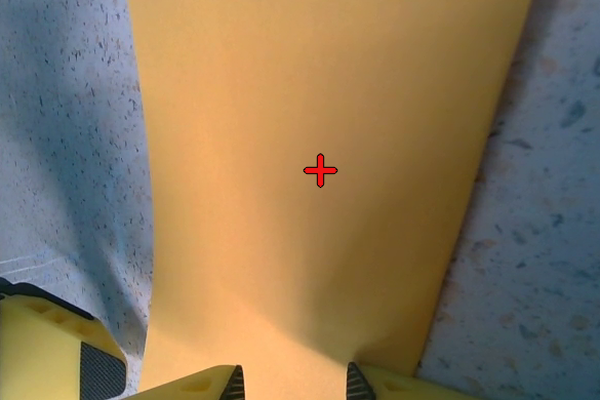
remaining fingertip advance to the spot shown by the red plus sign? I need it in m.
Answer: 0.015 meters
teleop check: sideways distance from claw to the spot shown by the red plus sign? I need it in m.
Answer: 0.005 meters right
